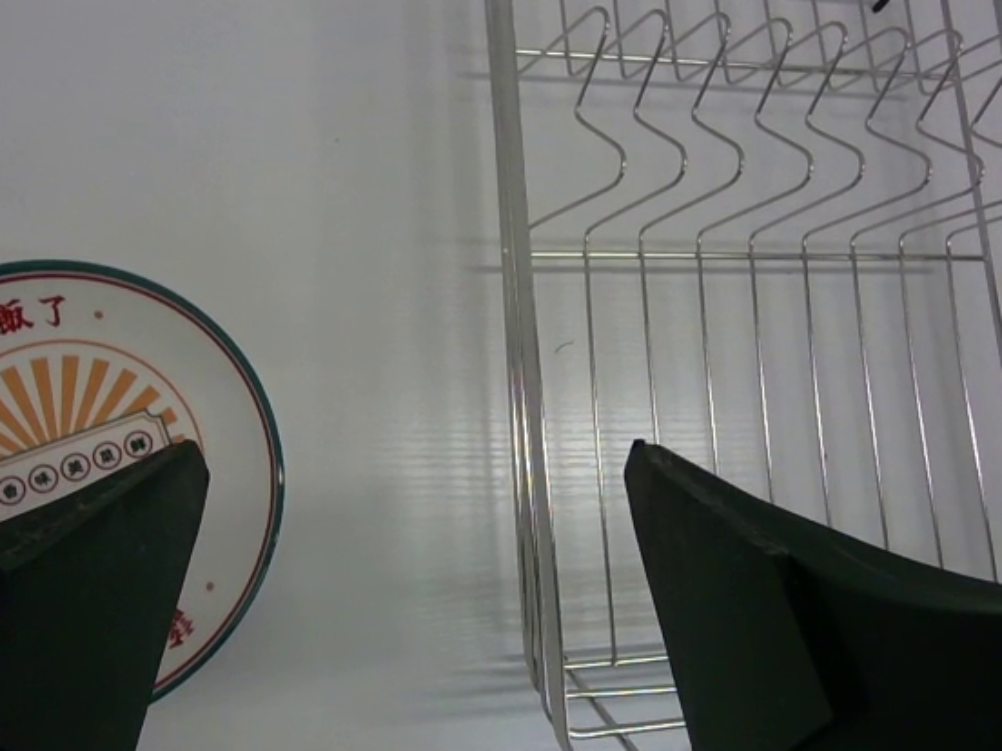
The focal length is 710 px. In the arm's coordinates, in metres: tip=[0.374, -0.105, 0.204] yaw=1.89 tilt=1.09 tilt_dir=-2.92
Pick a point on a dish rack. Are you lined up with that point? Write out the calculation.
Dish rack: pixel (757, 146)
Where the gripper would land if it went straight down: (356, 495)
Error right in the picture ~ 0.225 m
Error up in the picture ~ 0.195 m
Picture right, in the arm's axes = (cos(yaw), sin(yaw)) = (cos(1.89), sin(1.89)) = (-0.314, 0.949)
Picture up, in the arm's axes = (-sin(yaw), cos(yaw)) = (-0.949, -0.314)
Move = error right * picture right + error up * picture up = 0.225 * (-0.314, 0.949) + 0.195 * (-0.949, -0.314) = (-0.256, 0.152) m
New position = tip + move = (0.374, -0.105) + (-0.256, 0.152) = (0.118, 0.047) m
Length of the move = sqrt((-0.256)**2 + 0.152**2) = 0.298 m
Lined up (within 0.02 m)? 0.298 >= 0.02, so no
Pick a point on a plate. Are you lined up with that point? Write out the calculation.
Plate: pixel (20, 381)
Where the gripper would land if it went straight down: (356, 495)
Error right in the picture ~ -0.149 m
Error up in the picture ~ 0.049 m
Picture right, in the arm's axes = (cos(yaw), sin(yaw)) = (cos(1.89), sin(1.89)) = (-0.314, 0.949)
Picture up, in the arm's axes = (-sin(yaw), cos(yaw)) = (-0.949, -0.314)
Move = error right * picture right + error up * picture up = -0.149 * (-0.314, 0.949) + 0.049 * (-0.949, -0.314) = (0.000, -0.157) m
New position = tip + move = (0.374, -0.105) + (0.000, -0.157) = (0.374, -0.262) m
Length of the move = sqrt(0.000**2 + (-0.157)**2) = 0.157 m
Lined up (within 0.02 m)? 0.157 >= 0.02, so no
